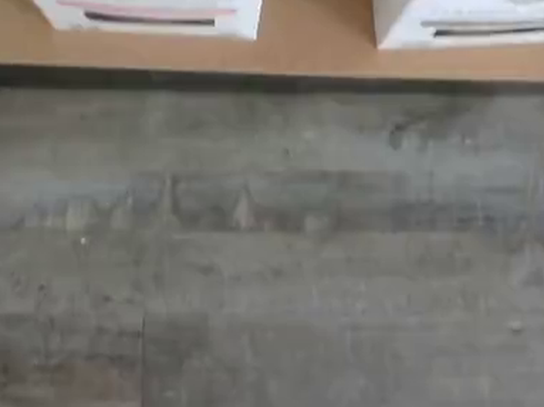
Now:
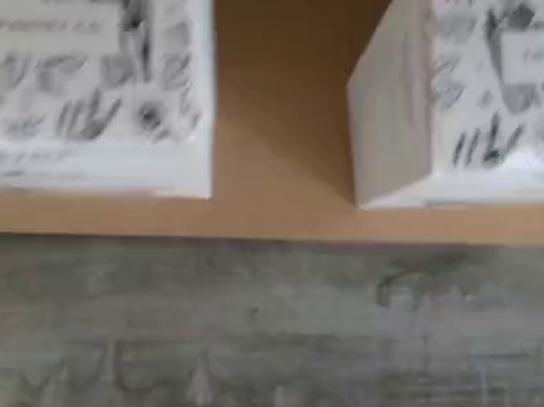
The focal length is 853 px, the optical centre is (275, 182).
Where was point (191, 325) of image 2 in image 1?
[234, 162]
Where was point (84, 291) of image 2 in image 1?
[144, 133]
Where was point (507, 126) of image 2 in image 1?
out of view
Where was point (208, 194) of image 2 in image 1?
[254, 36]
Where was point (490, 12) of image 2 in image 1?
out of view
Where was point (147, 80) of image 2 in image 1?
out of view
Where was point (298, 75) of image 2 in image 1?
out of view
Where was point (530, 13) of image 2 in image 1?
out of view
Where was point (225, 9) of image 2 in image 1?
out of view
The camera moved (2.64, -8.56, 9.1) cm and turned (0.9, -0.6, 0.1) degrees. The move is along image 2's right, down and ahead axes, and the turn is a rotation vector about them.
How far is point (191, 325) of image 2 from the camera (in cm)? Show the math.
In image 1: (234, 162)
Lens distortion: small
Corrected for the turn = (234, 162) rotated by (-0.9, 0.6, -0.1) degrees = (243, 175)
Shift in y = 175 - 325 = -150 px
Pixels from centre = 175 - 182 = -7 px
Depth = (focal length * move down - pixels from centre * move ahead) / shift = (853 * (-8.56) - (-7) * 9.1) / (-150) = (-7301.68 - (-63.7)) / (-150) = -7237.98 / (-150) = 48.3 cm
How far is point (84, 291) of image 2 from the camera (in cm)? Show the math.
In image 1: (144, 133)
Lens distortion: small
Corrected for the turn = (144, 133) rotated by (-0.9, 0.6, -0.1) degrees = (153, 147)
Shift in y = 147 - 291 = -144 px
Pixels from centre = 147 - 182 = -35 px
Depth = (focal length * move down - pixels from centre * move ahead) / shift = (853 * (-8.56) - (-35) * 9.1) / (-144) = (-7301.68 - (-318.5)) / (-144) = -6983.18 / (-144) = 48.5 cm
